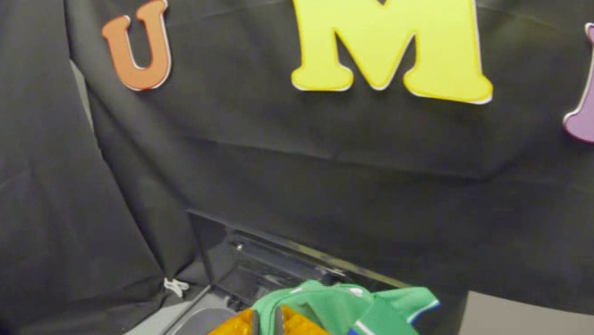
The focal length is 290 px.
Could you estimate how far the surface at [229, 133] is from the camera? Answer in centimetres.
70.9 cm
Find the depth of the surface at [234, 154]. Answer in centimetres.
73.9 cm
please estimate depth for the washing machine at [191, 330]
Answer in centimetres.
44.3 cm
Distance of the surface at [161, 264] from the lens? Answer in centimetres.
125.1 cm
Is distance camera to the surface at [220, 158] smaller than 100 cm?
yes
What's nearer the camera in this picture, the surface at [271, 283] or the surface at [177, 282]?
the surface at [271, 283]
